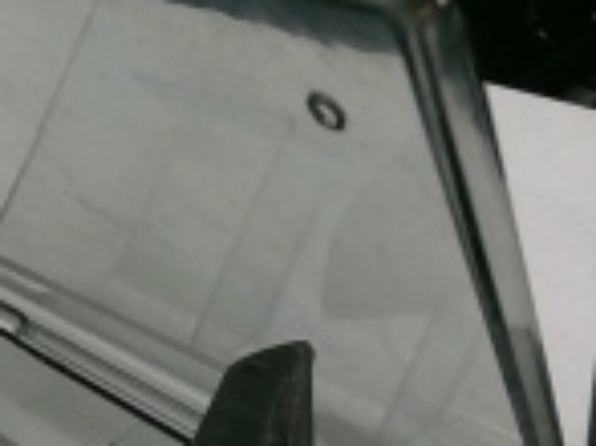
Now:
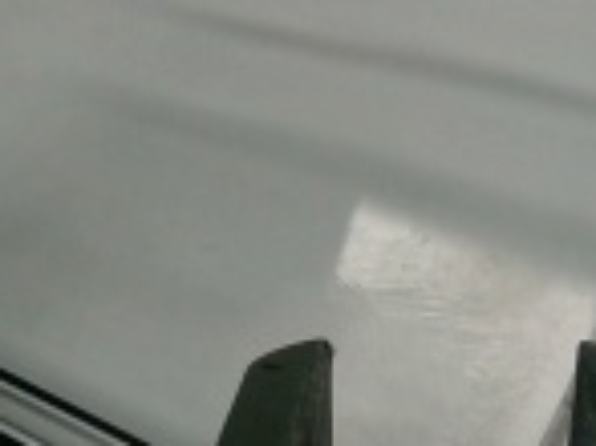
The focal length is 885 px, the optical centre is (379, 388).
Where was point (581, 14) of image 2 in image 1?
out of view
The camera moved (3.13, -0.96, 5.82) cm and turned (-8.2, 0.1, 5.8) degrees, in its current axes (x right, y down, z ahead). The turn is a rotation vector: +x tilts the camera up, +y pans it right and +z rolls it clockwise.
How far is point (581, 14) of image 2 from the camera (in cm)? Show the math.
In image 1: out of view, so can't triangulate
Depth by eye ≈ 24.2 cm
